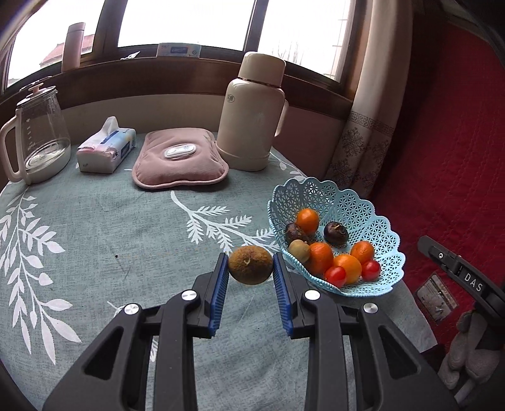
Would the small brown fruit @ 249,264 need a longer hook than the red tomato @ 335,274 to pull it in to the camera?
A. yes B. no
Answer: B
Taking image rows numbered from the bottom, is the row of the red tomato @ 335,274 minus the row of the tissue pack positive or negative?
A. negative B. positive
Answer: A
In the OpenGL convention, where the camera looks down the negative z axis, which object has the more negative z value, the small brown fruit @ 249,264 or the tissue pack?
A. the tissue pack B. the small brown fruit
Answer: A
Suppose the tissue pack was accidentally set down in the small brown fruit @ 249,264's spot. To return it, should it go right or left in this view?
A. left B. right
Answer: A
Making a two-panel strip of the tissue pack and the small brown fruit @ 249,264 arranged as they are in the photo, which panel goes on the left, the tissue pack or the small brown fruit @ 249,264?
A. the tissue pack B. the small brown fruit
Answer: A
Turning the camera which way, left or right, would succeed in moving the red tomato @ 335,274 toward the centre of the frame?
A. left B. right
Answer: B
